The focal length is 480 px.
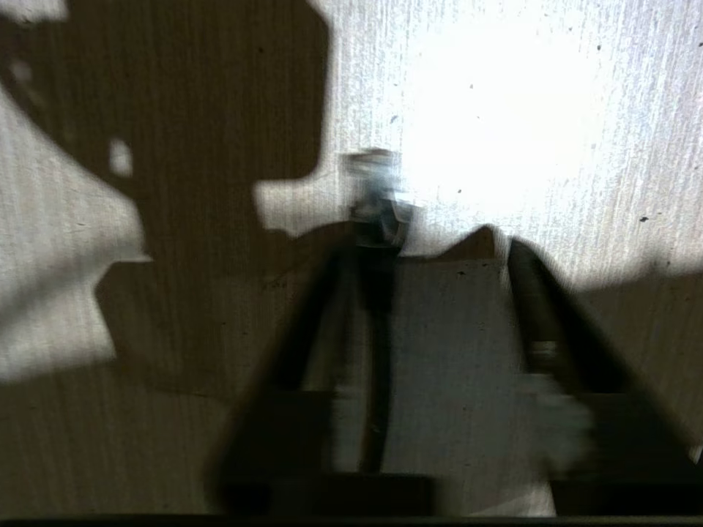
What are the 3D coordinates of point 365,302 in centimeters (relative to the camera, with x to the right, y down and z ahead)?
(0.4, 1.1, 14.0)

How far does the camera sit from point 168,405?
16.0cm

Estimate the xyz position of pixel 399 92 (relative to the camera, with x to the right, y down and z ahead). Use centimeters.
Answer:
(1.2, -4.4, 12.2)

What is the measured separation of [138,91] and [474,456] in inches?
5.98

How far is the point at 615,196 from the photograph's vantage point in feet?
0.42

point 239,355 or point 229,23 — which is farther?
point 239,355

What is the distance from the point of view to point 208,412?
16.0 cm

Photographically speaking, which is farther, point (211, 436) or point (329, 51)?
point (211, 436)

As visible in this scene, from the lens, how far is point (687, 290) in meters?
0.14

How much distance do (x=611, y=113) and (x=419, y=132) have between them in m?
0.05

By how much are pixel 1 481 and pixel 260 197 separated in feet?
0.45

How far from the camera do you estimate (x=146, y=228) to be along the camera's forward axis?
14.0 cm

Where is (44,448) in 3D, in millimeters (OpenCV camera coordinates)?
(-102, 62, 165)

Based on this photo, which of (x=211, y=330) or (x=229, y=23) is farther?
(x=211, y=330)

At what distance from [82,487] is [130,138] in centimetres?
12.3

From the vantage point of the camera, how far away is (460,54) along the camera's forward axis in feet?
0.39

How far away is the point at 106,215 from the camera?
139 mm

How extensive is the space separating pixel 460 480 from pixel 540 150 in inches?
4.53

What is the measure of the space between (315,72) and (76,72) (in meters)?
0.06

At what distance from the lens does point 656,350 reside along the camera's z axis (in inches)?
5.75

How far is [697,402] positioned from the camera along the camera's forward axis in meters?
0.15
